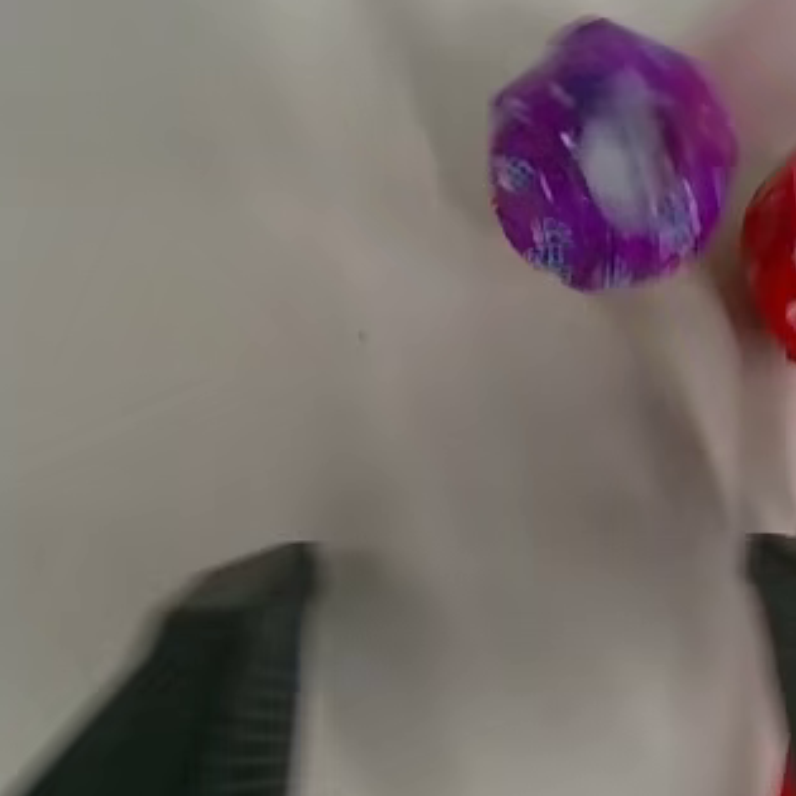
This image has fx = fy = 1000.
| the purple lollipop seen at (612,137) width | 1 inch |
